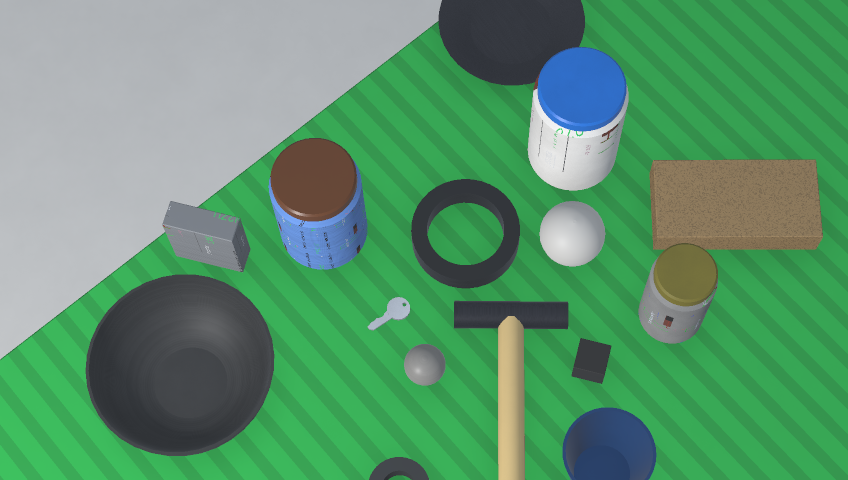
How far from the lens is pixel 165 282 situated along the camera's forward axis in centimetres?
152.7

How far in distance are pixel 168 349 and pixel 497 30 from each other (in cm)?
47.6

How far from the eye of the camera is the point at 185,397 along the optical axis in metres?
1.55

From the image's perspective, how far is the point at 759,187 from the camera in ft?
5.19

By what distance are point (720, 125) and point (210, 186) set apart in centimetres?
93.7

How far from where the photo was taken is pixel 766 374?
155.0cm

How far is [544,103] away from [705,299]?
0.763 ft

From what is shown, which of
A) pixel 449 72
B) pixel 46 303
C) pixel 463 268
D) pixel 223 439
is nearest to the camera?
pixel 223 439

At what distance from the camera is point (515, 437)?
1506 mm

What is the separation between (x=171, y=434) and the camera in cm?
152.5

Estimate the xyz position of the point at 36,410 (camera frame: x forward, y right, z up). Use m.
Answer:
(1.550, -0.373, -0.164)

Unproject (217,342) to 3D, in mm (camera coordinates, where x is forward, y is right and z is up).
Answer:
(1564, -200, -99)

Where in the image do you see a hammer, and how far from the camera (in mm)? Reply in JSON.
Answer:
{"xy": [511, 365], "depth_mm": 1531}

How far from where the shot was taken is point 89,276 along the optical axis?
230.5cm

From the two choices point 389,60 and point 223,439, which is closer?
point 223,439

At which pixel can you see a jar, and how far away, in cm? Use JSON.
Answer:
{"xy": [577, 118], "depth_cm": 148.6}

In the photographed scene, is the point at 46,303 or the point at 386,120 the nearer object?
the point at 386,120

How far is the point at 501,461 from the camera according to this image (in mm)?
1502

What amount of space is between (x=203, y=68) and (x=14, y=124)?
0.29m
